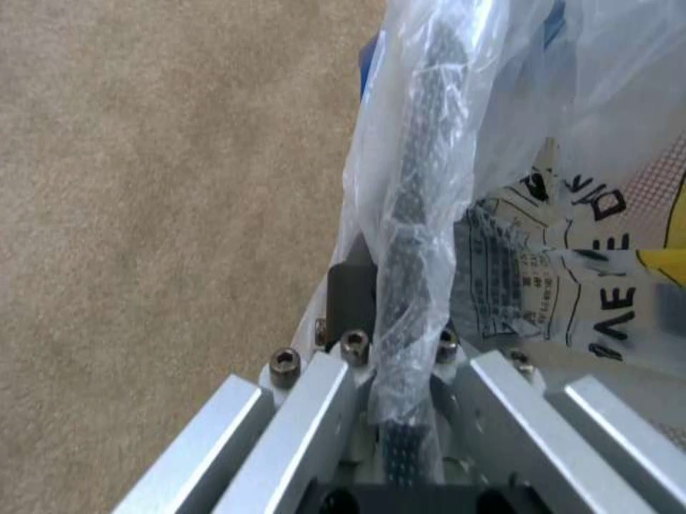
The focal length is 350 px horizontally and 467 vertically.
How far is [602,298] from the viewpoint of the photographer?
228 mm

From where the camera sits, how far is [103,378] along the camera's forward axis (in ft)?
1.192

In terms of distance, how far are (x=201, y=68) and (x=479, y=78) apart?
18.49 inches

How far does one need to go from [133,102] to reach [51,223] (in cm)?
14.6

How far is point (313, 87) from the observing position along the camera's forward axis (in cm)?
52.6

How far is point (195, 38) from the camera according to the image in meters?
0.483

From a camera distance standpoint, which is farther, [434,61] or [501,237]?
[501,237]

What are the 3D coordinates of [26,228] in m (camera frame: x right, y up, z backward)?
(-0.352, 0.026, -0.383)

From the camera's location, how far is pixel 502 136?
0.210 metres

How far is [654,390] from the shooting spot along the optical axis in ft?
0.674

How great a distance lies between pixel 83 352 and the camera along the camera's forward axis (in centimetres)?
36.6

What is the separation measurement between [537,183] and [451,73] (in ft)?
0.574

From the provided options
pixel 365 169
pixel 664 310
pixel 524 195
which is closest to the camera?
pixel 365 169

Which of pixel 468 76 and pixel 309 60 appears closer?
pixel 468 76

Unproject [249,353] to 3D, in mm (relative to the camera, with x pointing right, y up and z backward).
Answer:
(-109, -83, -405)

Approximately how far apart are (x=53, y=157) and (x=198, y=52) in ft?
0.667

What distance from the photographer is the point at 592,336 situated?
23.7 centimetres

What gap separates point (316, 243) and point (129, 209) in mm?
226

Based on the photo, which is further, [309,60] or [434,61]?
[309,60]

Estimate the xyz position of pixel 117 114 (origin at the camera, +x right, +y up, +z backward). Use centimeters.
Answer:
(-28.3, 13.7, -43.3)

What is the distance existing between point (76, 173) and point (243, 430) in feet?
1.489

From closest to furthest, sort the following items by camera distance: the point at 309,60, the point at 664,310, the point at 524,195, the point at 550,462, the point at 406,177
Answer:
the point at 550,462
the point at 406,177
the point at 664,310
the point at 524,195
the point at 309,60

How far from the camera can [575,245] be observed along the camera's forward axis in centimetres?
23.6
